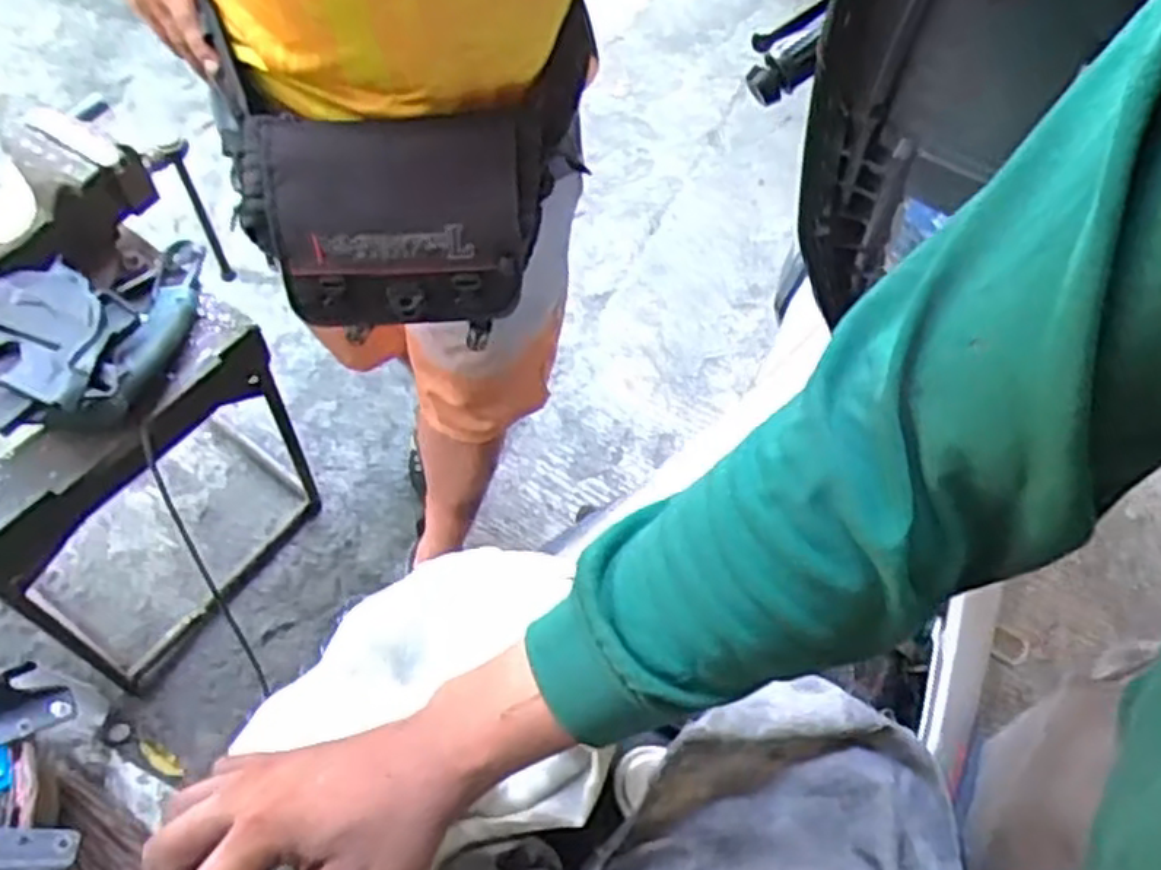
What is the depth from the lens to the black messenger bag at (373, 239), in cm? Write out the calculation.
Opposite edges: (233, 172), (552, 175)
Physical span parallel to the image plane ≈ 28.1 cm
Span in the image = √((552 - 233)² + (175 - 172)²) = 319 px
Focal length ≈ 960 px
Distance = focal length × physical span / span in the image = 960 × 28.1 / 319 = 84.6 cm
